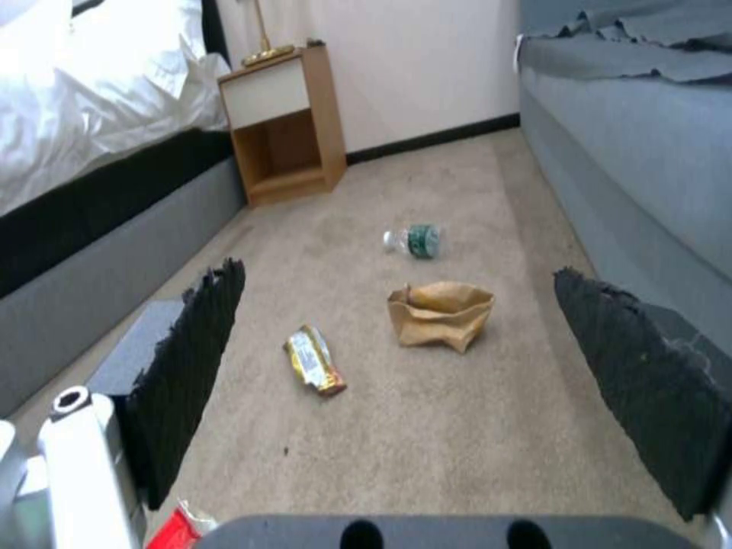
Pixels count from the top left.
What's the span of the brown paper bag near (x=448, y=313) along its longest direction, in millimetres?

170 millimetres

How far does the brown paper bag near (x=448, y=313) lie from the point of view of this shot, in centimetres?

67.9 centimetres

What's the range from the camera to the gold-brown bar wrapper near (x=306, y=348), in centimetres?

71.5 centimetres

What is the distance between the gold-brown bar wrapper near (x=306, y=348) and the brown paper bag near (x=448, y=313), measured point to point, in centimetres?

27.3 centimetres

